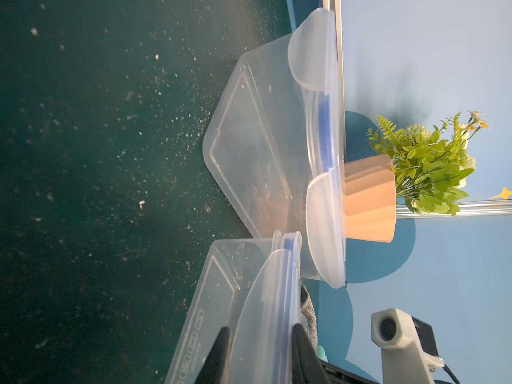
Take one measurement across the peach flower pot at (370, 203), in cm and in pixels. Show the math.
True size ≈ 17.7 cm
Edges: (370, 157), (370, 240)
Size in pixels = 240 − 157 = 83 px
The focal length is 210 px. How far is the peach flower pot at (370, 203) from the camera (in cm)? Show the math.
Distance from the camera = focal length × true size / size in pixels = 210 × 17.7 / 83 = 44.8 cm
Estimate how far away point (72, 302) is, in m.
0.075
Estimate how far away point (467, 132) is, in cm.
40.0
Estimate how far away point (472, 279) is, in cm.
62.3
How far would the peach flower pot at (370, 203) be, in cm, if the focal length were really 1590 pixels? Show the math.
Distance from the camera = focal length × true size / size in pixels = 1590 × 17.7 / 83 = 339.1 cm
